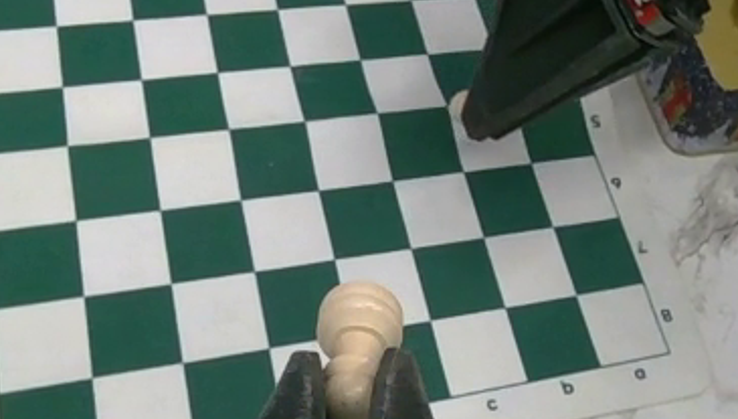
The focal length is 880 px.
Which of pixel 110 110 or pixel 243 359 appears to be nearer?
pixel 243 359

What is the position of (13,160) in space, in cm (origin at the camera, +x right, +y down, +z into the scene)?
(-16.2, -2.2, 40.5)

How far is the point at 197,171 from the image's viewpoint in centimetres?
41.7

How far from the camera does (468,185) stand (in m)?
0.436

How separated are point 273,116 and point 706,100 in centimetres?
21.4

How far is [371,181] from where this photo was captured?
1.406 feet

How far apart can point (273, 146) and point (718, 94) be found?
21.8 cm

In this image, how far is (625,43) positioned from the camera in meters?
0.327

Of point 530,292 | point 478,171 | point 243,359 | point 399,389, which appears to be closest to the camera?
point 399,389

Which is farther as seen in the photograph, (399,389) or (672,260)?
(672,260)

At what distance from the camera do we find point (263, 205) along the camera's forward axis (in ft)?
1.356

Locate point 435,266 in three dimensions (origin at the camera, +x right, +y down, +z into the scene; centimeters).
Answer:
(3.2, 2.7, 41.2)

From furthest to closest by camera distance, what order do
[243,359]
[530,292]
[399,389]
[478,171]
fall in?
[478,171]
[530,292]
[243,359]
[399,389]

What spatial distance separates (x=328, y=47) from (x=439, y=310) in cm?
15.4

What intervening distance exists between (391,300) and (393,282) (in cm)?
24.7

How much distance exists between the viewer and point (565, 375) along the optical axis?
395mm

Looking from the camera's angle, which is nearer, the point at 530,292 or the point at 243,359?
the point at 243,359

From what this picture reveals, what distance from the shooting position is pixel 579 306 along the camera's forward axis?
0.413m

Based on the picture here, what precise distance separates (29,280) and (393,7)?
0.777ft

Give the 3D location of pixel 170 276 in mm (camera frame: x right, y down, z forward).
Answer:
(-87, 30, 390)

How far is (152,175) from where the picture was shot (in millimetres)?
412

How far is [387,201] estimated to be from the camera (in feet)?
1.393

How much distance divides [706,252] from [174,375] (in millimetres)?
269
